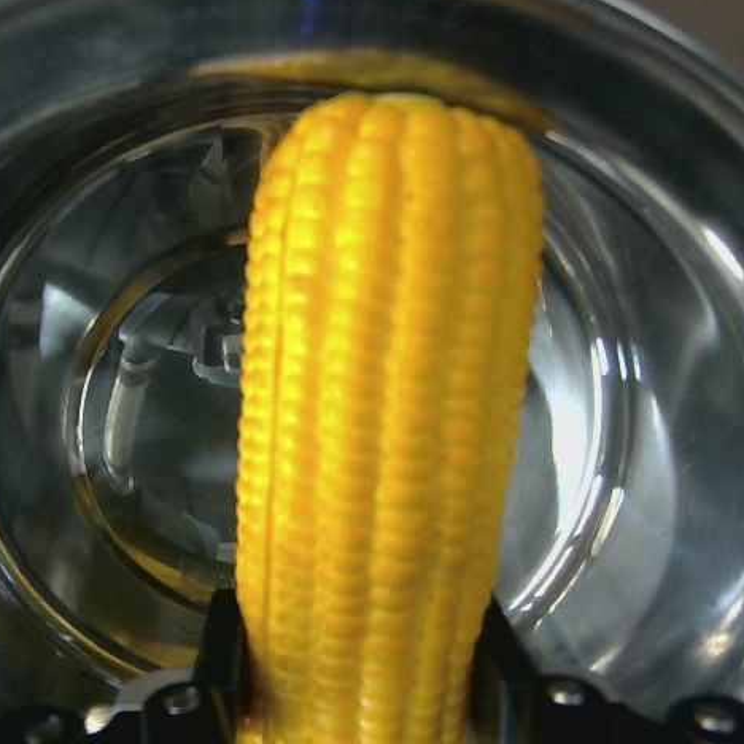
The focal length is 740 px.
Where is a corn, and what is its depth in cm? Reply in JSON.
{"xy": [395, 226], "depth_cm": 10.8}
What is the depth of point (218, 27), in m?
0.116
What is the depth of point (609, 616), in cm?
19.7
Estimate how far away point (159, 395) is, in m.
0.220
